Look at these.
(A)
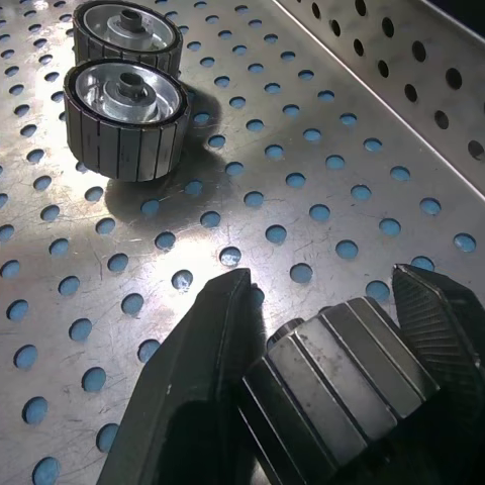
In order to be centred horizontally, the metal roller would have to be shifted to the right.
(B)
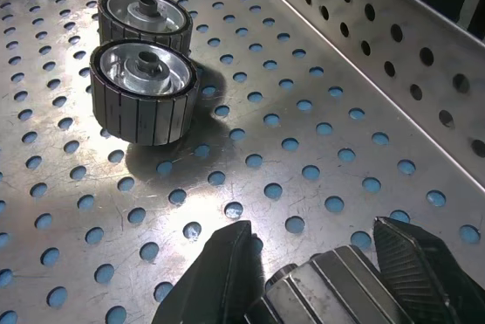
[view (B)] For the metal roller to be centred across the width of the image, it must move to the right.
